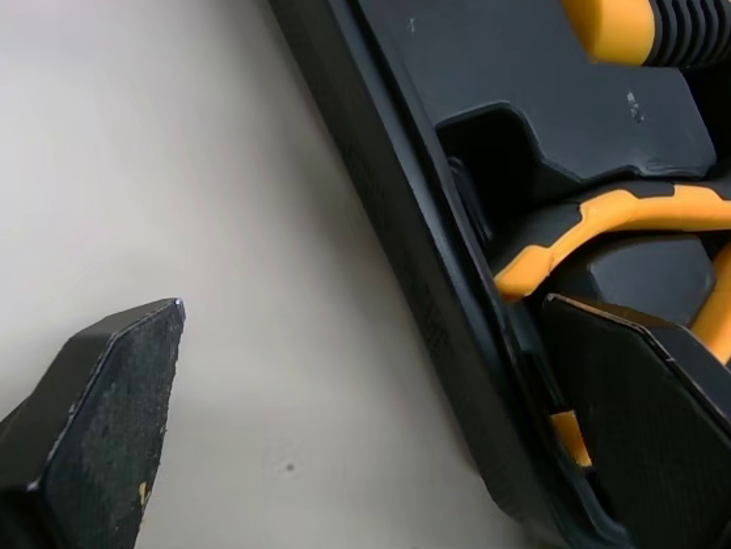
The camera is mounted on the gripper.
The real-world distance between the spot at [637, 401] and the spot at [364, 514] is approximately 6.4 cm.
Looking through the camera, the spot at [637, 401] is about 7.4 cm away.
The camera depth at the spot at [205, 325] is 10.5 cm.
Along the camera's viewing axis, the spot at [339, 541] is 10.8 cm out.
The spot at [364, 514] has a depth from the camera of 11.1 cm.
